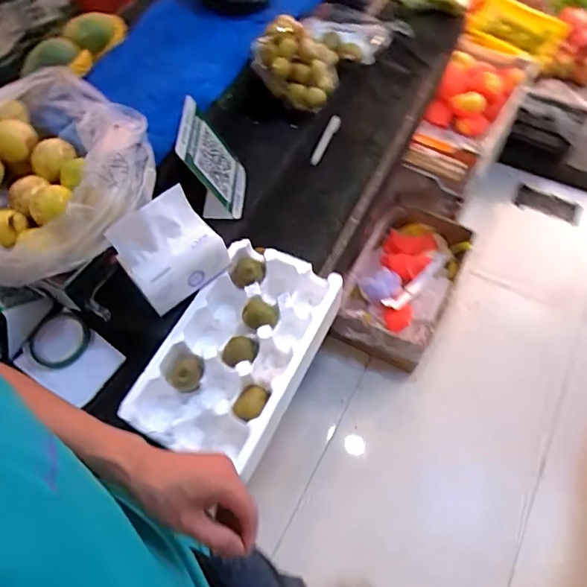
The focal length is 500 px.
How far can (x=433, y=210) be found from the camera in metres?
1.904

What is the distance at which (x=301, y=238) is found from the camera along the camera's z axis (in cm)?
88.7

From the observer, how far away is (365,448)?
154.1cm

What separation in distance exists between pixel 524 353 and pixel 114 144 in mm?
1404

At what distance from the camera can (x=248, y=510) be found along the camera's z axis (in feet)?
1.472

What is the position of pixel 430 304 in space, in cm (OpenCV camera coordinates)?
(46.4, 3.7, 168.2)

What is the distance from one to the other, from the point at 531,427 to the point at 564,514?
0.803 feet

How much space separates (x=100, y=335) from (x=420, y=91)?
2.752 ft

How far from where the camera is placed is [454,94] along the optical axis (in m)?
1.723

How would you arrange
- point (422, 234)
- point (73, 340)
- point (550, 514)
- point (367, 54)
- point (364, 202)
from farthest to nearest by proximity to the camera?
point (422, 234) → point (550, 514) → point (367, 54) → point (364, 202) → point (73, 340)

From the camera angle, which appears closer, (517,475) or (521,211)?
(517,475)

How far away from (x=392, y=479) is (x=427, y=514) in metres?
0.135

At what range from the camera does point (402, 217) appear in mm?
1816

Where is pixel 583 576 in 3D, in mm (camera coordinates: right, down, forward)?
(752, 732, 1283)

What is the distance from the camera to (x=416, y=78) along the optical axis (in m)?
1.140

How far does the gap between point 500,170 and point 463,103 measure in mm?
553

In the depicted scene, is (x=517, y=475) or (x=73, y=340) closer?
(x=73, y=340)

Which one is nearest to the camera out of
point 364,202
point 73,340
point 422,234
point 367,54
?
point 73,340

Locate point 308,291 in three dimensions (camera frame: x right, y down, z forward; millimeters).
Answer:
(23, -3, 788)

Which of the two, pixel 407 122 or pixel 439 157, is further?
pixel 439 157

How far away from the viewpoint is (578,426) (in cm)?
154.0

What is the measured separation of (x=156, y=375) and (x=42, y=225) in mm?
276

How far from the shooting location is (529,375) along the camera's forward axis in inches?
62.26
